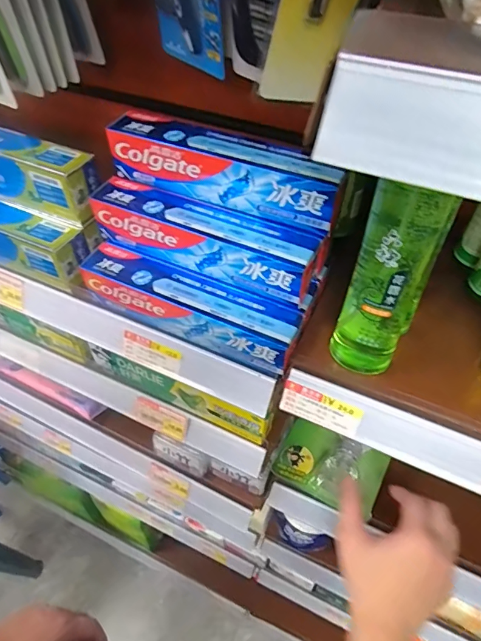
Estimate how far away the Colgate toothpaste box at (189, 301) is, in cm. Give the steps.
Opposite edges: (81, 263), (289, 352)
Actual size ≈ 20.3 cm
Size in the image = √((289 - 81)² + (352 - 263)²) = 226 px
Focal length ≈ 430 px
Depth = focal length · actual size / size in the image = 430 · 20.3 / 226 = 38.6 cm
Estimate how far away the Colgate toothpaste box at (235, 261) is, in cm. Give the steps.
Opposite edges: (91, 197), (310, 285)
Actual size ≈ 20.6 cm
Size in the image = √((310 - 91)² + (285 - 197)²) = 236 px
Depth = focal length · actual size / size in the image = 430 · 20.6 / 236 = 37.5 cm
